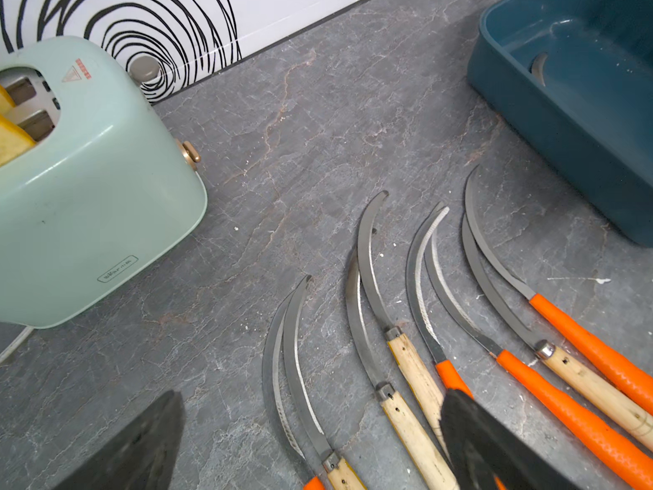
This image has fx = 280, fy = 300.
is the gripper right of the mint-green toaster located at x=28, y=244
Return a boolean.

true

Determine if the end effector, advanced 20 cm along its pointing direction, would still be short of the mint-green toaster located at x=28, y=244. Return a boolean.

false

